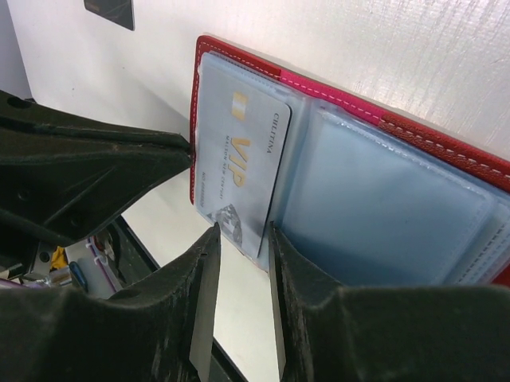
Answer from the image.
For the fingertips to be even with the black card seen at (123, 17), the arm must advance 14.1cm.
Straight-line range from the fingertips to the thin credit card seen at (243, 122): 5.2cm.
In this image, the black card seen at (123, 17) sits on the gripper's left.
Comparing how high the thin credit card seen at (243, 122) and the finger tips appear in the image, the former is higher.
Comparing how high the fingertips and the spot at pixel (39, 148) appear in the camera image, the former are lower.
